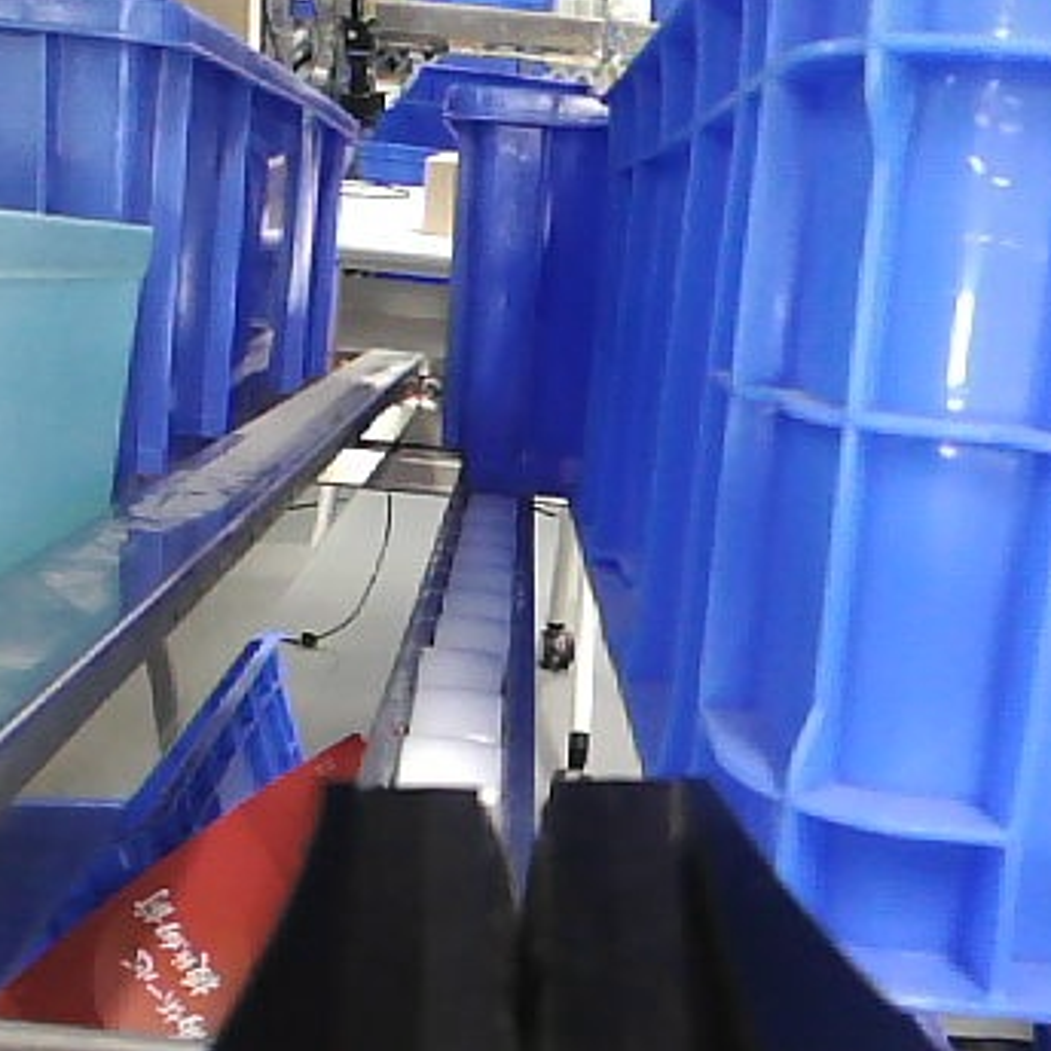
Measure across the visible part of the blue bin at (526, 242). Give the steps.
Actual size ≈ 17.6 cm
Opposite edges: (521, 493), (529, 93)
Size in the image = √((529 − 521)² + (493 − 93)²) = 400 px
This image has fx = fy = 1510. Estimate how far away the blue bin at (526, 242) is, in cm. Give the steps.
Depth = focal length × actual size / size in the image = 1510 × 17.6 / 400 = 66.4 cm
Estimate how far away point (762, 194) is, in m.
0.24
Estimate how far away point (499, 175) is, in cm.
65.2
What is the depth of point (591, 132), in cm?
63.0
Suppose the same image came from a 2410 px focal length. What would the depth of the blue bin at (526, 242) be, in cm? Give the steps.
Depth = focal length × actual size / size in the image = 2410 × 17.6 / 400 = 106.0 cm
